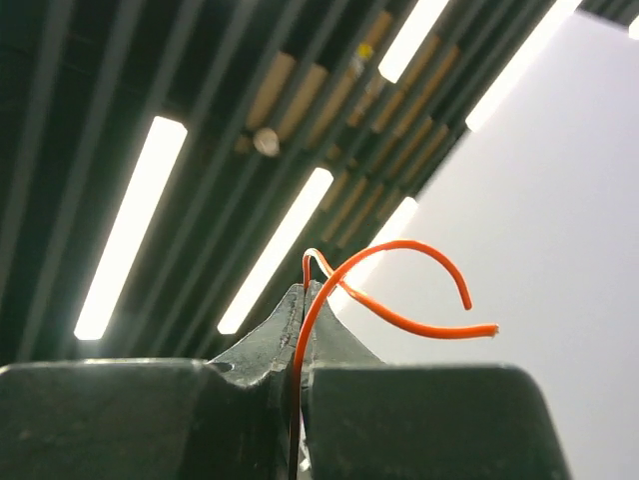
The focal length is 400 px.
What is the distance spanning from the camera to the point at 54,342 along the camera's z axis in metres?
2.13

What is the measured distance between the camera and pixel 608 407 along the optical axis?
1.532 feet

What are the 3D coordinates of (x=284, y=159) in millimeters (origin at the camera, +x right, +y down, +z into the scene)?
(-218, -486, 2309)

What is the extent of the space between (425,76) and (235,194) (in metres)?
1.42

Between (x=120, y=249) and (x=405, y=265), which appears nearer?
(x=405, y=265)

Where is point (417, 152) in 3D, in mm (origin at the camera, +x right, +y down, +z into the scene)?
(705, -658, 2881)

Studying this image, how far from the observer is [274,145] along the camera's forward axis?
86.33 inches

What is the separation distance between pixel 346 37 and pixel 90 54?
4.109 ft

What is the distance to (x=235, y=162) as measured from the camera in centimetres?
221.7

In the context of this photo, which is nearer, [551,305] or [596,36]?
[551,305]

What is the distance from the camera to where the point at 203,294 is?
264.4cm

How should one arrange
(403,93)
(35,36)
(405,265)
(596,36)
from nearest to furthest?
(596,36), (405,265), (35,36), (403,93)

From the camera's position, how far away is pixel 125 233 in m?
1.99

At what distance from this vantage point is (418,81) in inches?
99.25

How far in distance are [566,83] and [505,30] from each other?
2.39m

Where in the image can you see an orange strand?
[399, 243]

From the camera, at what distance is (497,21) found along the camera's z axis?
248.3 cm

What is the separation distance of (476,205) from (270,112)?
5.451 feet
